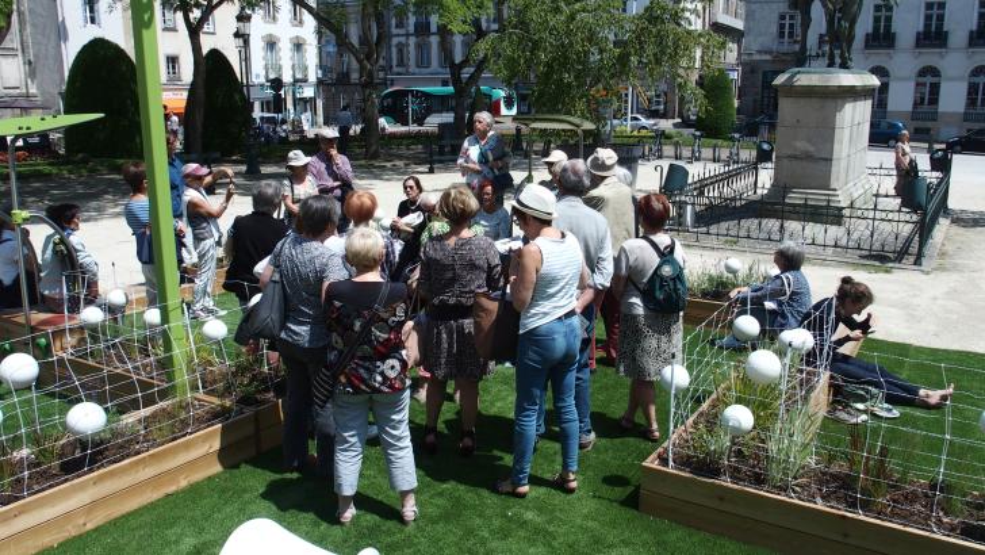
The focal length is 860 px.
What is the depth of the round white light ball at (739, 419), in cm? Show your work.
Endpoints: (719, 419), (754, 419)
Real span ≈ 18.5 cm
Apparent span = 754 − 719 = 35 px
Depth = focal length × real span / apparent span = 860 × 18.5 / 35 = 454.6 cm
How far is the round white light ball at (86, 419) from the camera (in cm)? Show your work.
Endpoints: (65, 419), (107, 419)
Real span ≈ 23.4 cm
Apparent span = 107 − 65 = 42 px
Depth = focal length × real span / apparent span = 860 × 23.4 / 42 = 479.1 cm
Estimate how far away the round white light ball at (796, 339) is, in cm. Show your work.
Endpoints: (779, 334), (813, 347)
Real span ≈ 22.4 cm
Apparent span = √((813 − 779)² + (347 − 334)²) = 36 px
Depth = focal length × real span / apparent span = 860 × 22.4 / 36 = 535.1 cm
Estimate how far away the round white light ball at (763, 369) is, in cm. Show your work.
Endpoints: (744, 367), (782, 367)
Real span ≈ 20.4 cm
Apparent span = 782 − 744 = 38 px
Depth = focal length × real span / apparent span = 860 × 20.4 / 38 = 461.7 cm
